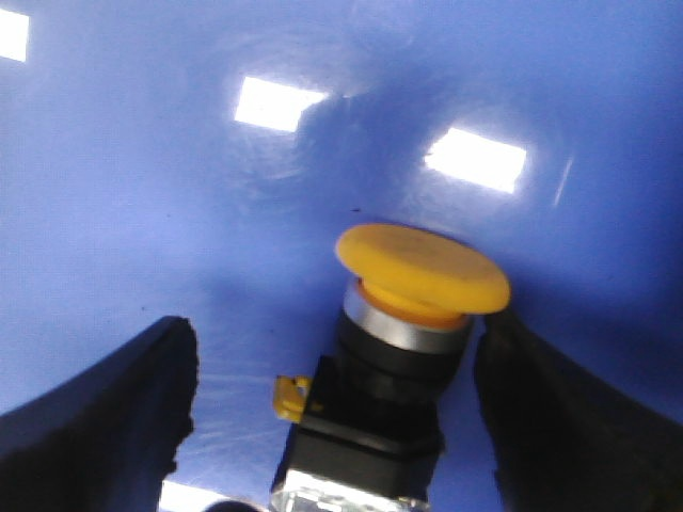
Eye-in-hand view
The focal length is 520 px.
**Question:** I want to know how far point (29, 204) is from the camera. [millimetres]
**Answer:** 140

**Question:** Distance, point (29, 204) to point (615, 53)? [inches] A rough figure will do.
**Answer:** 6

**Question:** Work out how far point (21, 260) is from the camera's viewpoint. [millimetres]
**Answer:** 143

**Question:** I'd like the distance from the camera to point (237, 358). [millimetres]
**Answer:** 144

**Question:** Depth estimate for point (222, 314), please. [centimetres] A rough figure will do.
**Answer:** 14

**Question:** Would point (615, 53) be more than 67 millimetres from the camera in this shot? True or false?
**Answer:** True

